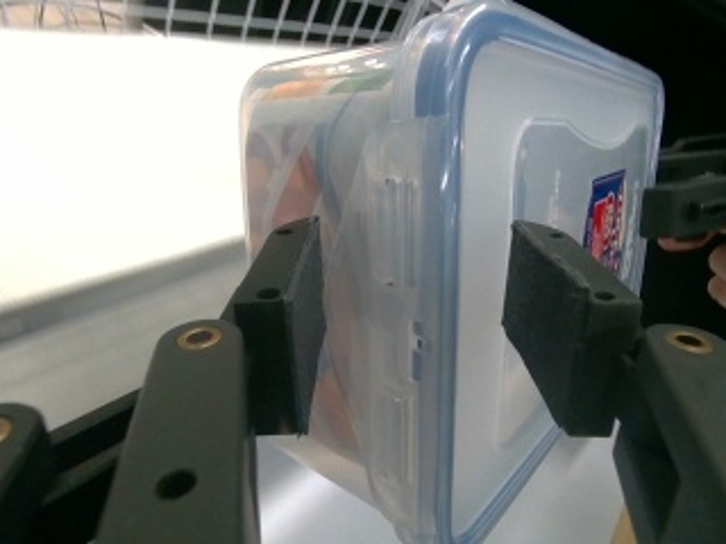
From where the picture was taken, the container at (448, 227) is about 10.2cm away.
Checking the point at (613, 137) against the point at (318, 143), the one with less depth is the point at (318, 143).
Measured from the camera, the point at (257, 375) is 8.3cm away.
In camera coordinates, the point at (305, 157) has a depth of 13.9cm.
